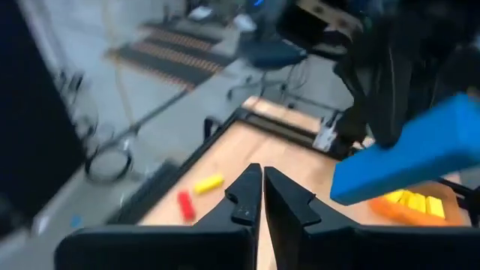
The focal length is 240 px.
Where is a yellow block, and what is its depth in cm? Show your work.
Location: (208, 184)
Endpoints: (194, 190), (223, 177)
Size in the image = sqrt((223 - 194)^2 + (190 - 177)^2) = 32 px
Actual size: about 8.2 cm
Depth = focal length * actual size / size in the image = 240 * 8.2 / 32 = 61.5 cm
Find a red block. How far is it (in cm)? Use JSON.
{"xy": [184, 198], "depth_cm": 59.3}
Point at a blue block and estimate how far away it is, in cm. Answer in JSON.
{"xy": [436, 150], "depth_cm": 10.0}
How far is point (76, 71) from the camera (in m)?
2.60
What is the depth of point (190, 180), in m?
0.65
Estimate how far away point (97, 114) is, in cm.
215.1
